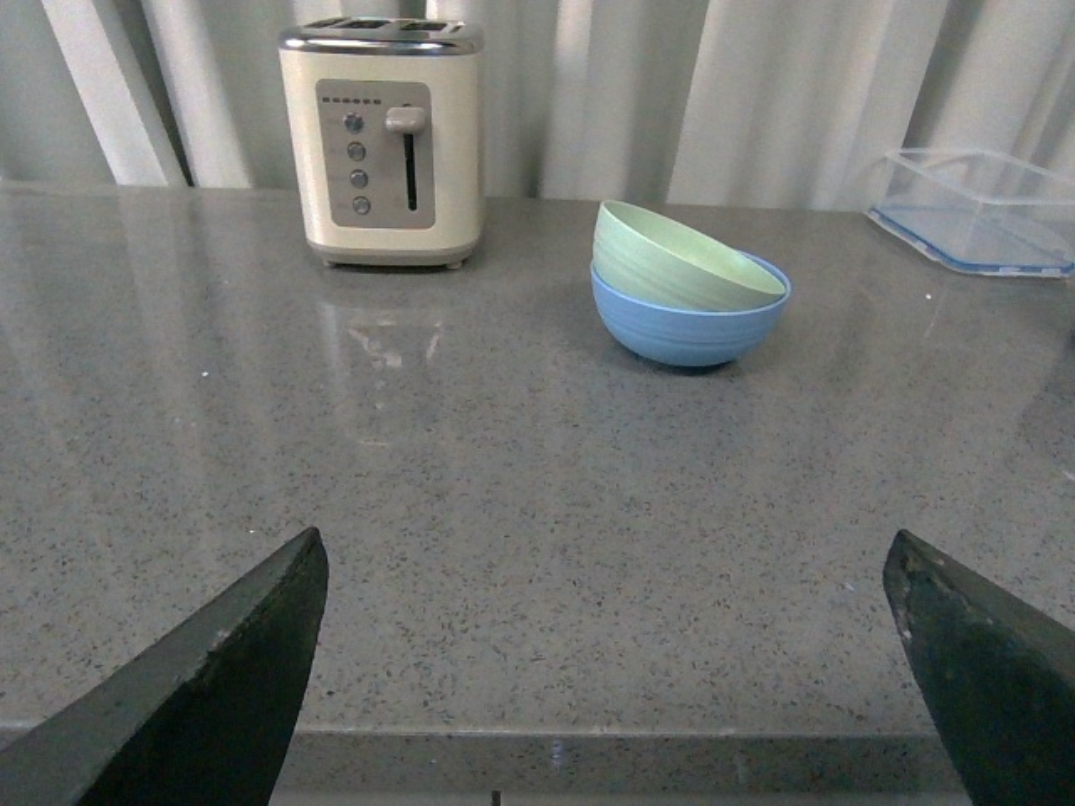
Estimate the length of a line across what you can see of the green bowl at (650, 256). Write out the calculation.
True size ≈ 11.7 cm
Edges: (595, 236), (769, 302)
Apparent size = √((769 − 595)² + (302 − 236)²) = 186 px
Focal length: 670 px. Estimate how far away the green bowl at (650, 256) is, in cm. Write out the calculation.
Depth = focal length × true size / apparent size = 670 × 11.7 / 186 = 42.1 cm
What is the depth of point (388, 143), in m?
0.51
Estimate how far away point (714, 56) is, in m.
0.71
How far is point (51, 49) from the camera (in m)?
0.72
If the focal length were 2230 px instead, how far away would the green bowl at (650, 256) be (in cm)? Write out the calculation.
Depth = focal length × true size / apparent size = 2230 × 11.7 / 186 = 140.3 cm
